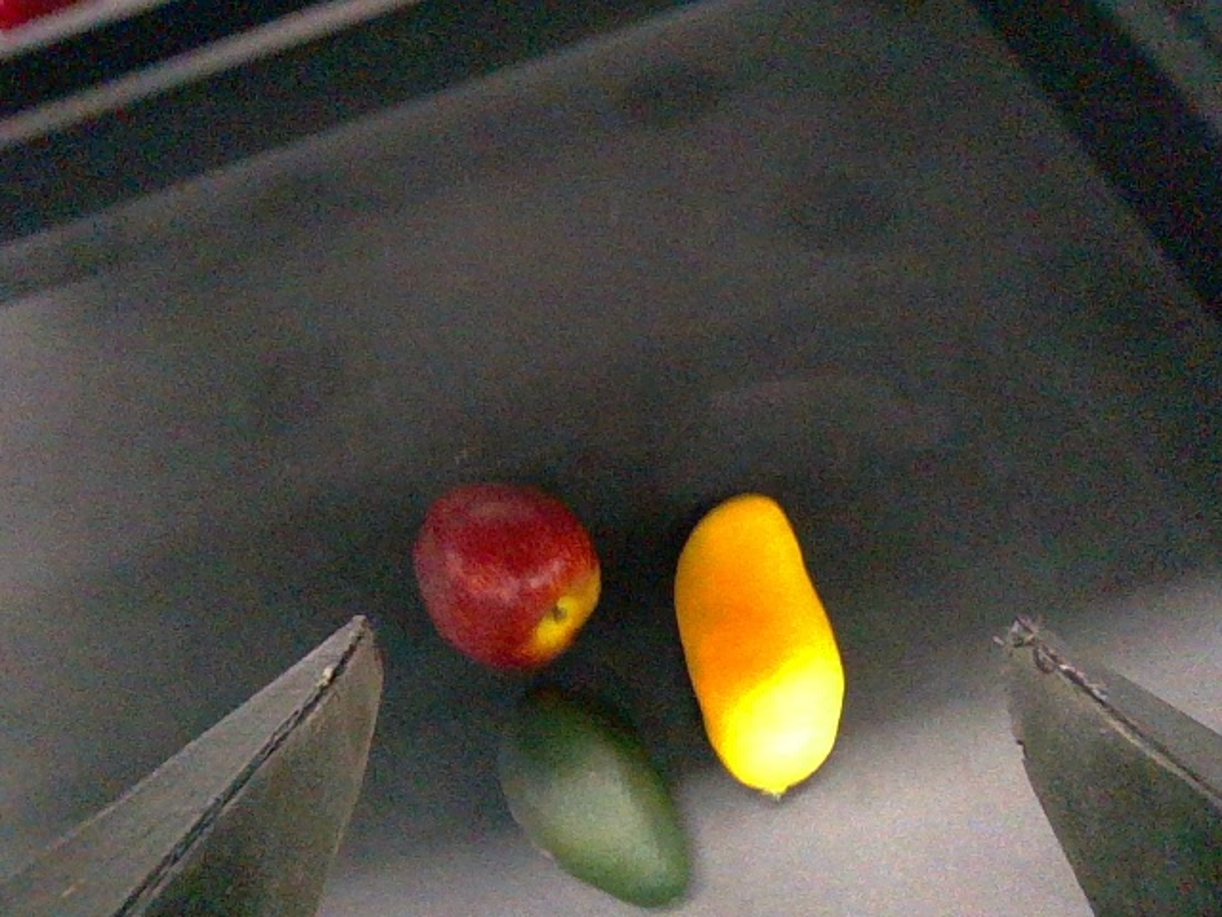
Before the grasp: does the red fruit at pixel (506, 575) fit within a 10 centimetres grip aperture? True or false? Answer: True.
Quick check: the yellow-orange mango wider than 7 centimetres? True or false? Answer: False.
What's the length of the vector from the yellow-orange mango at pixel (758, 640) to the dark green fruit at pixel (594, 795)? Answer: 7.7 centimetres.
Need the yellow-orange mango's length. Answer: 10.4 centimetres.
